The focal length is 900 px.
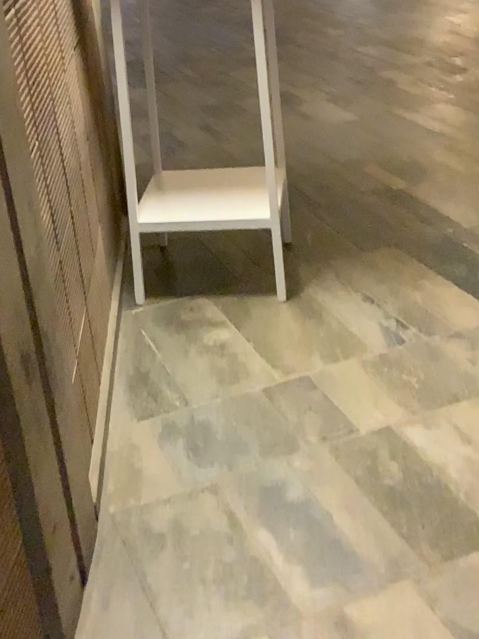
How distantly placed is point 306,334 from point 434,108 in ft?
7.28

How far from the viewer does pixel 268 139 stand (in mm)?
2934

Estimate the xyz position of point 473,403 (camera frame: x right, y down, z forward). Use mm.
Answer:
(592, 213, 2308)

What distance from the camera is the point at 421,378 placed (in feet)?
7.94

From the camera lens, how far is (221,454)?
2198mm

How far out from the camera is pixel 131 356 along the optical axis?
2.64 m

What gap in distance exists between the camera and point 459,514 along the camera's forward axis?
6.42ft

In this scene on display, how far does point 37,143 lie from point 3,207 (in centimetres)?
39

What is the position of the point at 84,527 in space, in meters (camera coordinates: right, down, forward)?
(-0.34, 0.45, 1.98)

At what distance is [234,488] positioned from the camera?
2.08 m

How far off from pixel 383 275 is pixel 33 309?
1.61 m

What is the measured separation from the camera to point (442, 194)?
11.6 ft

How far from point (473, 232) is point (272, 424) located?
4.32ft

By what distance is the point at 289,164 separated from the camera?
3928 mm

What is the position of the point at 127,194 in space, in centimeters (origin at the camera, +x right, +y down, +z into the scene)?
(-34, -38, 276)

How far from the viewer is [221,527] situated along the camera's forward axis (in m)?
1.97
